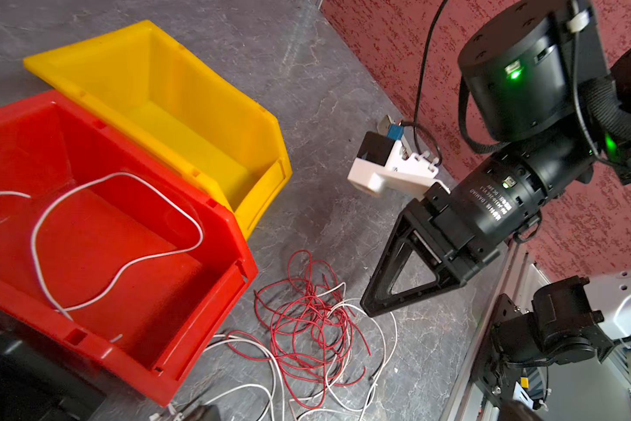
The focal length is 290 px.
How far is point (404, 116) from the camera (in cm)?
72.5
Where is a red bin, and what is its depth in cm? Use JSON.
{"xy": [37, 147], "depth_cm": 20.5}
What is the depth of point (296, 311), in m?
0.312
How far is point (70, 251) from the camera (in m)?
0.227
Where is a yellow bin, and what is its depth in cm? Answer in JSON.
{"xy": [129, 73], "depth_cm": 27.9}
